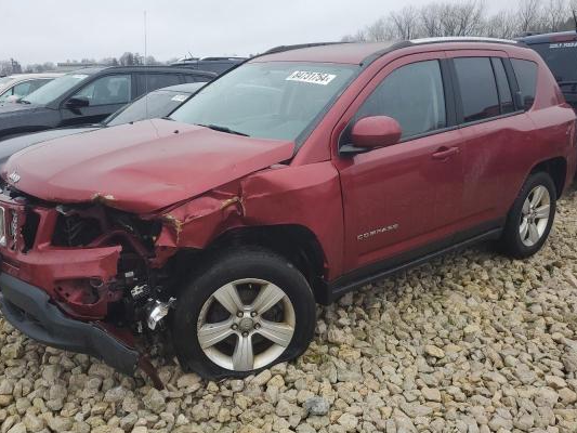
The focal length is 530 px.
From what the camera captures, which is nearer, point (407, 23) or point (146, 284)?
point (146, 284)

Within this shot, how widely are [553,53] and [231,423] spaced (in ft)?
20.0

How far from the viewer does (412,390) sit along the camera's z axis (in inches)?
118

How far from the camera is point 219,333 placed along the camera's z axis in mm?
2837

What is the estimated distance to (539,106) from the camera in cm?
439

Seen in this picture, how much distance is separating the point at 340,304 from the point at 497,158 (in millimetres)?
1555

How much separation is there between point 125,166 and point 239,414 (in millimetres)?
1403

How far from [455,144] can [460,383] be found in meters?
1.53

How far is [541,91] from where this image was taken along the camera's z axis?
176 inches

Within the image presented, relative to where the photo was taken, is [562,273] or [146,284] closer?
[146,284]

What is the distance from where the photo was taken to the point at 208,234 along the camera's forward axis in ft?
8.55

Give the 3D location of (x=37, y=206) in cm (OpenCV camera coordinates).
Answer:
(-126, -5, 264)

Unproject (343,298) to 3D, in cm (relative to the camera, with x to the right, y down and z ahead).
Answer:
(40, 59, 389)

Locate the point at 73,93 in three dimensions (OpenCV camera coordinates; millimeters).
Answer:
(-2900, -1654, 7095)

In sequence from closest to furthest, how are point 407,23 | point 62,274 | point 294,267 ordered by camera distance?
1. point 62,274
2. point 294,267
3. point 407,23

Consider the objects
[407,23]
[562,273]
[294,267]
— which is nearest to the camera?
[294,267]

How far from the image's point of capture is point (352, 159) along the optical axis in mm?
3042

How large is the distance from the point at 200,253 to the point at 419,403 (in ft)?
4.66

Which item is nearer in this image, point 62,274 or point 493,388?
point 62,274

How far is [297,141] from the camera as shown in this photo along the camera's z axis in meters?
2.97

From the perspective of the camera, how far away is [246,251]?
283 cm

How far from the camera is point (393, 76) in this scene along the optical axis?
11.0 ft

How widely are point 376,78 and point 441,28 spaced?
62176mm
